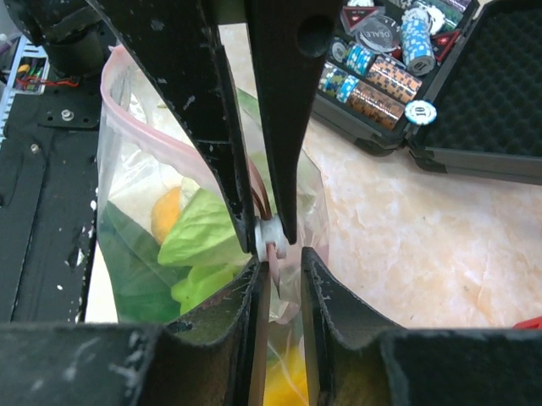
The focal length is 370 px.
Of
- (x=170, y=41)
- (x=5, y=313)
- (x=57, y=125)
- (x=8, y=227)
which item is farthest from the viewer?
(x=57, y=125)

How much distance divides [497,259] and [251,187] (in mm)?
466

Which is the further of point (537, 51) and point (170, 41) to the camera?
point (537, 51)

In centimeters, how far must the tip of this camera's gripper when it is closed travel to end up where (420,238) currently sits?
36.1

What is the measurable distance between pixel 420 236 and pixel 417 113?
15.7cm

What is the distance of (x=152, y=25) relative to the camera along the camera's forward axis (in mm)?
69

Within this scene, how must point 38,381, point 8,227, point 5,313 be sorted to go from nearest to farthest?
point 38,381 → point 5,313 → point 8,227

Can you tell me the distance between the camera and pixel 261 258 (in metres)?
0.13

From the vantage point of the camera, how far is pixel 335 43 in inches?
19.28

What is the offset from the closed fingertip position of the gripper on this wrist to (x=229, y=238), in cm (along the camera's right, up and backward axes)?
(-2.6, 0.4, -3.4)

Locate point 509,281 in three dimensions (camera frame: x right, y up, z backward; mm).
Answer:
(307, -101, -447)

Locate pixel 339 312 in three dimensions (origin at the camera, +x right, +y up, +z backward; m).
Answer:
(0.016, -0.025, -0.083)

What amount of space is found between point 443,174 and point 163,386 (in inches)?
20.78

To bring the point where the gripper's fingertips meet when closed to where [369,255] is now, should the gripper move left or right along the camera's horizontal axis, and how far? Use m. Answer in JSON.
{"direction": "right", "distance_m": 0.115}

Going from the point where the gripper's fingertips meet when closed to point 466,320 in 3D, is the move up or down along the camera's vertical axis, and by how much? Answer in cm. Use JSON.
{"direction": "down", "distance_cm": 12.0}

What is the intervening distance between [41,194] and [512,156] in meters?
0.51

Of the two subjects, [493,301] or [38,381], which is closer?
[38,381]

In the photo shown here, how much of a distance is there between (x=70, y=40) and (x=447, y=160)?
1.487 ft

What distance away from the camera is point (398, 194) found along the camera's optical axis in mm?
478

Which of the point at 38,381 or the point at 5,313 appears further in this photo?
the point at 5,313

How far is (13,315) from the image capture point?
381 mm

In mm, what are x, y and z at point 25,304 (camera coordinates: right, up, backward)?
(-250, -103, -387)

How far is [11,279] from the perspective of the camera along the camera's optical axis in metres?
0.39

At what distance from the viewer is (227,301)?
3.58 inches

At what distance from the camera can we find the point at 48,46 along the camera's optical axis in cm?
43.2

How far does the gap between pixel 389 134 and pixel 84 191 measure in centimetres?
37.1

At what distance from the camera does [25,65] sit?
49.1 cm
